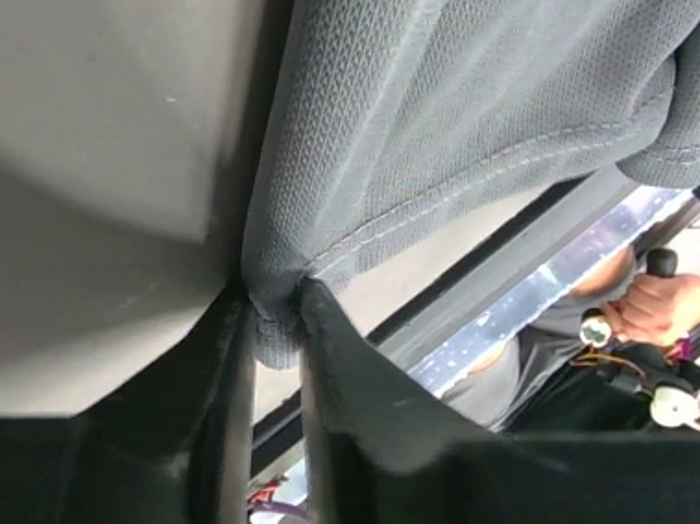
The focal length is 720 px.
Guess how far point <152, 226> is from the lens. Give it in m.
approx. 0.108 meters

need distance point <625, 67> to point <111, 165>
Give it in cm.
approx. 12.5 centimeters

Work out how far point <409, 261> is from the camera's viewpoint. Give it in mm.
approx. 246 millimeters

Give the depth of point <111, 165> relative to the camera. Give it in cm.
approx. 8.7 centimeters

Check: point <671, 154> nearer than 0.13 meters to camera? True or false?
false

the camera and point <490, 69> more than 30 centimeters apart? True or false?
false

